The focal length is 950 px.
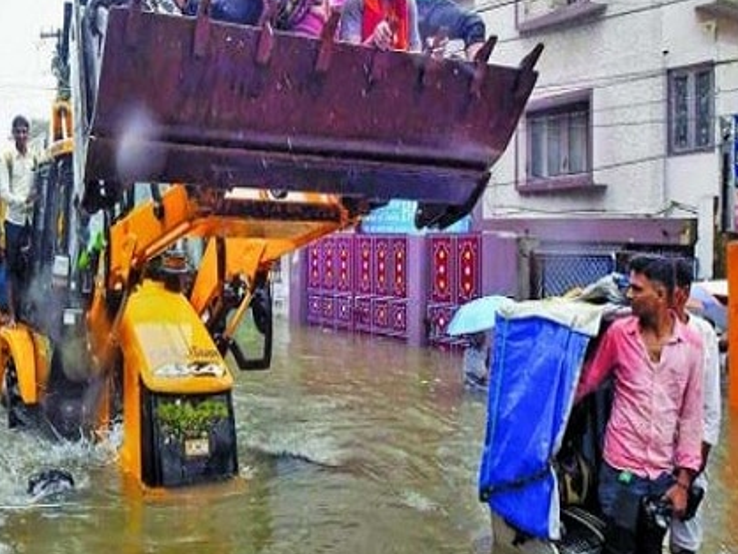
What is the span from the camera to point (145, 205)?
18.8 ft

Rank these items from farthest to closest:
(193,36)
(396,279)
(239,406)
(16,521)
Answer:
(396,279) > (239,406) > (16,521) > (193,36)

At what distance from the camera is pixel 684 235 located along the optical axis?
16.7 meters

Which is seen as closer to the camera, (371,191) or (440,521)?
(371,191)

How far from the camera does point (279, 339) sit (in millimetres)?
17855

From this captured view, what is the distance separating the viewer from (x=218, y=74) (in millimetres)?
4156

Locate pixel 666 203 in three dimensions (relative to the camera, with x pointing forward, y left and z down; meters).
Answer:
(17.96, -5.40, -1.34)

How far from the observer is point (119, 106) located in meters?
4.02

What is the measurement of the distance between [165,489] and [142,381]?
28.1 inches

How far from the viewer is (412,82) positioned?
15.0 feet

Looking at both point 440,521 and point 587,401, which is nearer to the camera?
point 587,401

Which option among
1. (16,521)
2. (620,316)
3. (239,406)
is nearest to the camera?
(620,316)

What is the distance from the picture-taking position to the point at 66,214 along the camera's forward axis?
700cm

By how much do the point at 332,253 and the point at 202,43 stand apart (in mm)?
15493

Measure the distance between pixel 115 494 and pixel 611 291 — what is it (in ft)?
11.1

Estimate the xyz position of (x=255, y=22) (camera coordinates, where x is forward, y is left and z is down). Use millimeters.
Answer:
(4758, 577, -1288)

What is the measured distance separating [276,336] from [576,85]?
25.4ft

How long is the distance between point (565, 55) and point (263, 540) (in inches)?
628

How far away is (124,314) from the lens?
6308 millimetres

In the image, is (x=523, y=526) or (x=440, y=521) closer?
(x=523, y=526)

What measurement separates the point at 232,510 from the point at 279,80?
2.96 metres

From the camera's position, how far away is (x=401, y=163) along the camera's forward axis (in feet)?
15.4

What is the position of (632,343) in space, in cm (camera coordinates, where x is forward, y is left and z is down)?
(460, -123, 31)
